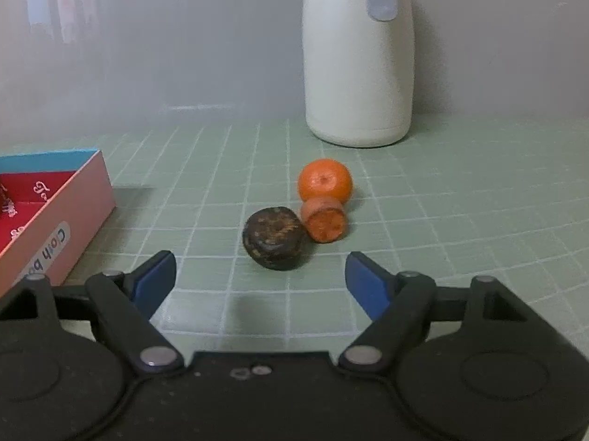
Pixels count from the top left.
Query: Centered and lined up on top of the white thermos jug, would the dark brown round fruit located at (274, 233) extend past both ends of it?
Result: no
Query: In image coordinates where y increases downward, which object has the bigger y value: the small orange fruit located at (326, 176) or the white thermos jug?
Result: the small orange fruit
